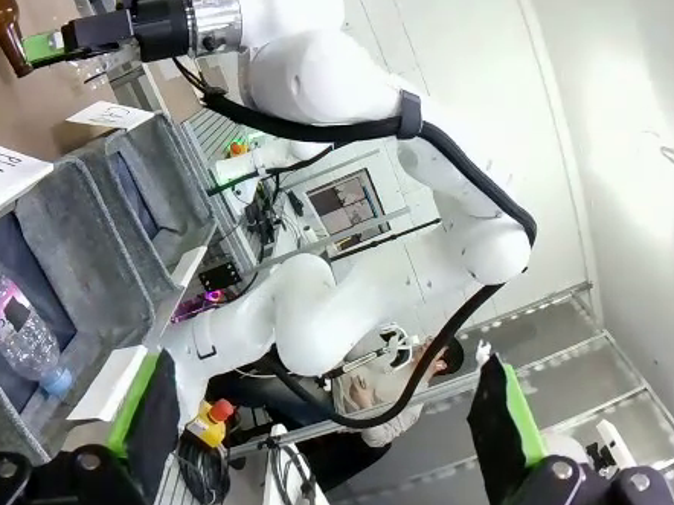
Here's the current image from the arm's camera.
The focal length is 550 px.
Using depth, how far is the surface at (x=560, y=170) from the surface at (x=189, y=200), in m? 2.498
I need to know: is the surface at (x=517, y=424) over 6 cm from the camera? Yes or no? yes
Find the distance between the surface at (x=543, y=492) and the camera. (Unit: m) 0.088
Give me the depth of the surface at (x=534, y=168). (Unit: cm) 289.8
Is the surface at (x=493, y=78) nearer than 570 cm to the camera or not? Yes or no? yes
